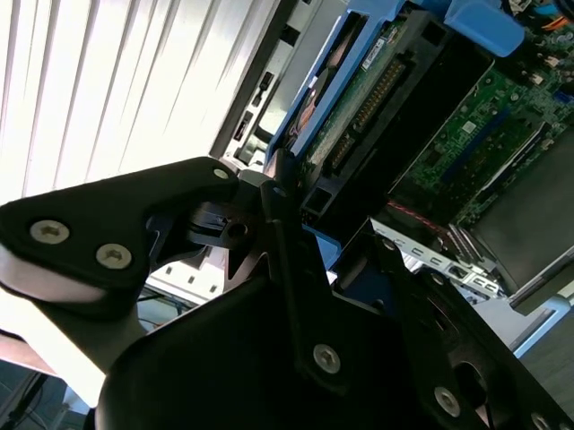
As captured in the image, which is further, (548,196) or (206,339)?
(548,196)

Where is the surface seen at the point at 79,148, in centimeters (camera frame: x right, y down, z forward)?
(-28.4, -8.9, 48.3)

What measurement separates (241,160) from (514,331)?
0.568 m

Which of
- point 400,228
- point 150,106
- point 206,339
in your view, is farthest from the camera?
point 150,106

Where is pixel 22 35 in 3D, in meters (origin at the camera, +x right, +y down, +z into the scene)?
(-0.309, -0.208, 0.412)

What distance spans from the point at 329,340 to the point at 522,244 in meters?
0.413

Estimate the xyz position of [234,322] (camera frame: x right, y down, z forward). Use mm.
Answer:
(-10, 22, 72)

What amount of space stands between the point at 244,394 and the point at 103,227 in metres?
0.044

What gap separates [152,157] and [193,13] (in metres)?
0.190

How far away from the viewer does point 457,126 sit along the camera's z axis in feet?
1.389

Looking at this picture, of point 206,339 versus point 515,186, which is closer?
point 206,339

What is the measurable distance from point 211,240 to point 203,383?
0.062 metres

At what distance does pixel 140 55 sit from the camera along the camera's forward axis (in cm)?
41.7

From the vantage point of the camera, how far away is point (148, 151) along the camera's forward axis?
0.481 m

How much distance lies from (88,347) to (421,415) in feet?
0.208

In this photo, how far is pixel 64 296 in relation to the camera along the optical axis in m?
0.065

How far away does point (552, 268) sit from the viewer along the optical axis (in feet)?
1.108

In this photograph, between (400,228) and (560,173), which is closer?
(400,228)

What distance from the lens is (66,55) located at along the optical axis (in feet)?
1.380

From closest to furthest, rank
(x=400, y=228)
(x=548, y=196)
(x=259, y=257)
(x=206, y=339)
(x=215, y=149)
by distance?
(x=206, y=339) < (x=259, y=257) < (x=215, y=149) < (x=400, y=228) < (x=548, y=196)

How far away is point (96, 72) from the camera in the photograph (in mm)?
429

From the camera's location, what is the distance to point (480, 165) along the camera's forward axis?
15.89 inches

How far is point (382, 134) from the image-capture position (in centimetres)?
12.2
